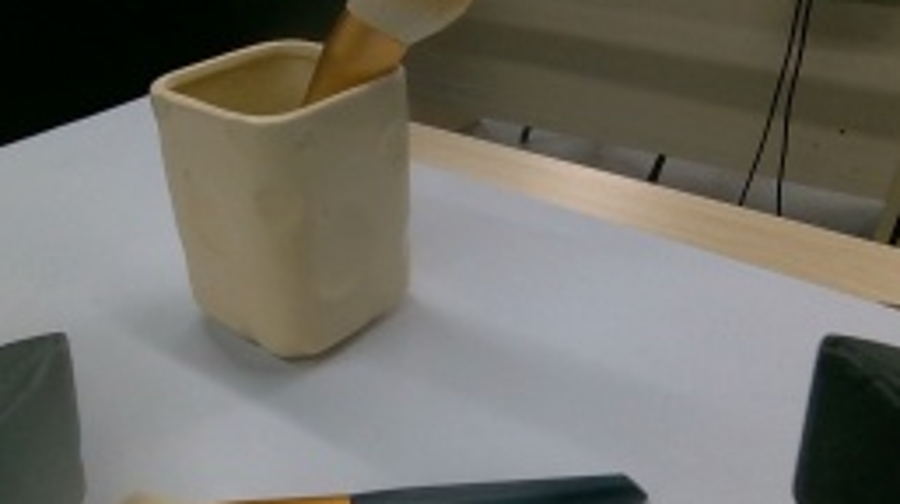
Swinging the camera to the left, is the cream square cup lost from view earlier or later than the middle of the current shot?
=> Later.
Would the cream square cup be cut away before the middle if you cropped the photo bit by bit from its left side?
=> Yes.
